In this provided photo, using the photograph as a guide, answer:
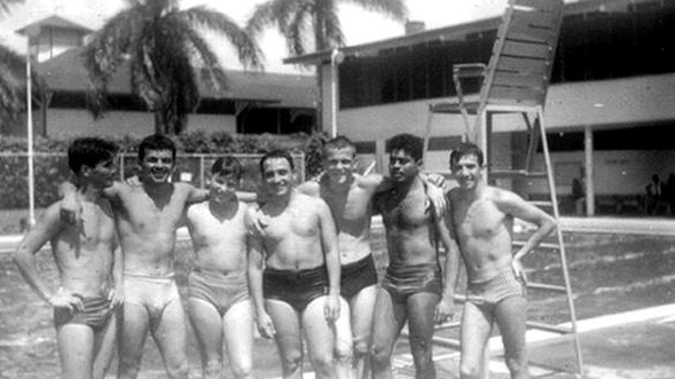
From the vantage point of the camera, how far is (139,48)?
1327 inches

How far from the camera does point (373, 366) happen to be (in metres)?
6.10

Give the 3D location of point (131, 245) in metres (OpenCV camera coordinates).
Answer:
(-1.32, 0.36, 5.76)

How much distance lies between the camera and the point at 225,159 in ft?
19.6

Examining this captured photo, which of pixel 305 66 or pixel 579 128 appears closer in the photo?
pixel 579 128

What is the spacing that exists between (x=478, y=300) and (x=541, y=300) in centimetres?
709

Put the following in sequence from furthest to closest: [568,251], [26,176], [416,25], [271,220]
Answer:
[416,25], [26,176], [568,251], [271,220]

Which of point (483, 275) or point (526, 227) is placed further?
point (526, 227)

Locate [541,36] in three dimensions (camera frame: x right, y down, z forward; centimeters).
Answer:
(173, -130, 766)

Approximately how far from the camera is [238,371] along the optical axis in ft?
18.4

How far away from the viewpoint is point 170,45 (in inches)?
1332

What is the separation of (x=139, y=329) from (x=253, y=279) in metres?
0.77

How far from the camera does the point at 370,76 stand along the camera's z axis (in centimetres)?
3592

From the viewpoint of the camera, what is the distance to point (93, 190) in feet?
18.0

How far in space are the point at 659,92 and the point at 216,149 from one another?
14.8 meters

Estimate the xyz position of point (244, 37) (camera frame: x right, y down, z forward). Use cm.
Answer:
(-360, -592, 3495)

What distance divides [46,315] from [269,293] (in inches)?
290

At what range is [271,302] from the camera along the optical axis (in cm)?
581

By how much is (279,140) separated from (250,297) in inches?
1147

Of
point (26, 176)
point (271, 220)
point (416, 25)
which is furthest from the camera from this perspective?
point (416, 25)

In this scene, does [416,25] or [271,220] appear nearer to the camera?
[271,220]

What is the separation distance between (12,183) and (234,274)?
76.8 ft

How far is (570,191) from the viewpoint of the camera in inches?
1293
